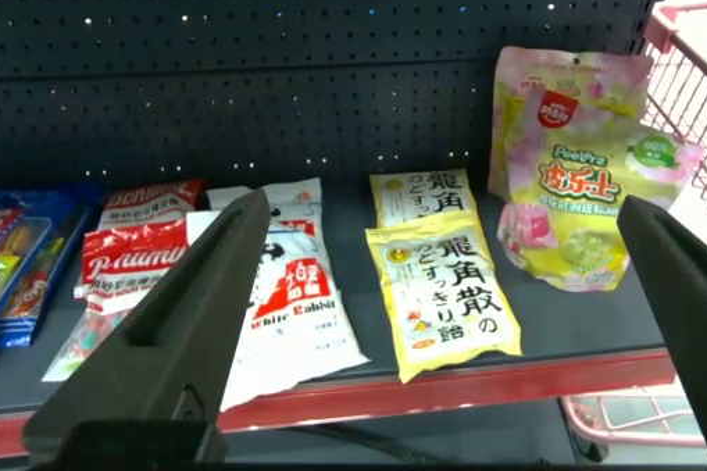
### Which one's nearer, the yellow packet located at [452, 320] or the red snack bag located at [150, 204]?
The yellow packet.

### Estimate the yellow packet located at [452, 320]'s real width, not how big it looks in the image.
11.7 cm.

